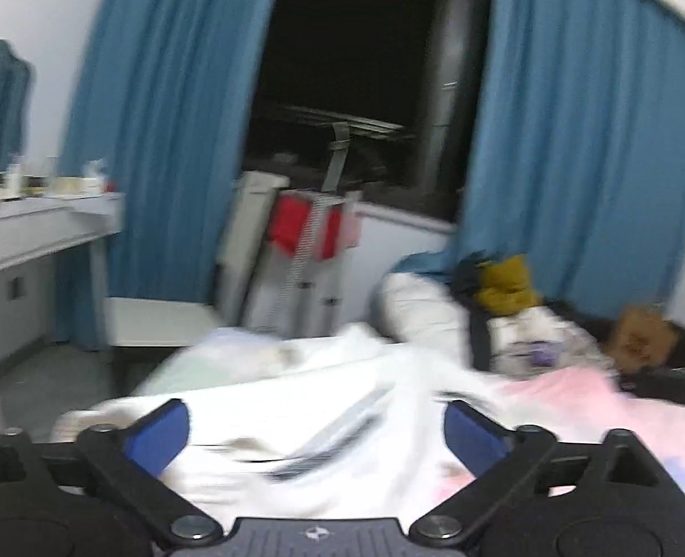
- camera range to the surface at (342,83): 190.7 centimetres.
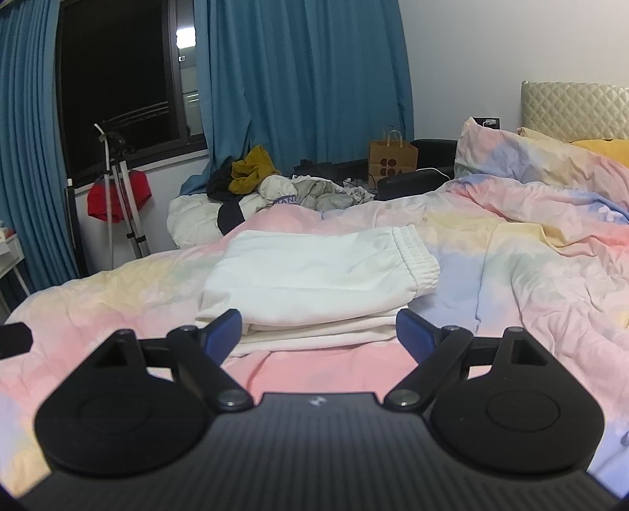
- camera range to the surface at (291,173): 178.0 centimetres.
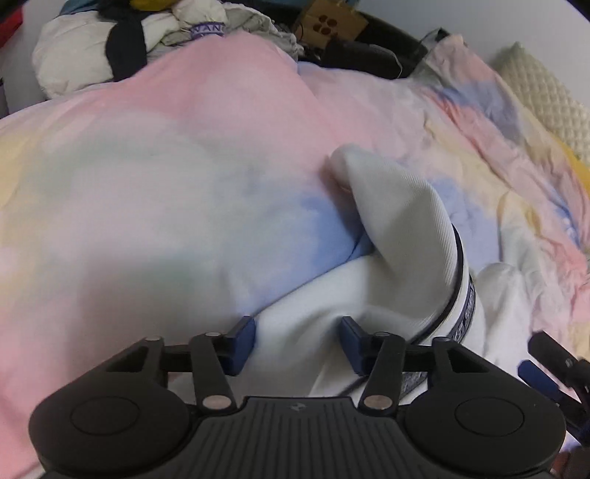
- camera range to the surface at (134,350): 8.1 centimetres.
